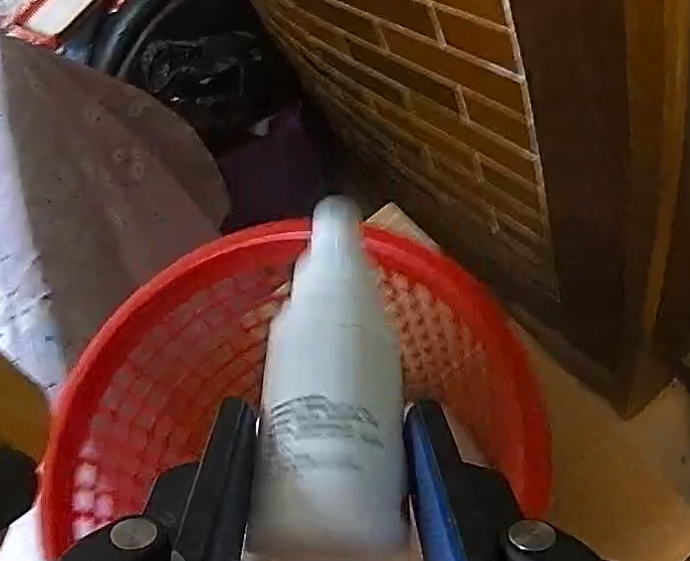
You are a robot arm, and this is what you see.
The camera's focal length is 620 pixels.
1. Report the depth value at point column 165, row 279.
Estimated at 0.267 metres.
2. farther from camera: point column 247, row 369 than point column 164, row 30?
No.
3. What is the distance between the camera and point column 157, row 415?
About 0.281 metres.
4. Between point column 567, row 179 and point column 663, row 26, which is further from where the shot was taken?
point column 567, row 179
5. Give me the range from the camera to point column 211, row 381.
Somewhere near 0.295 metres.
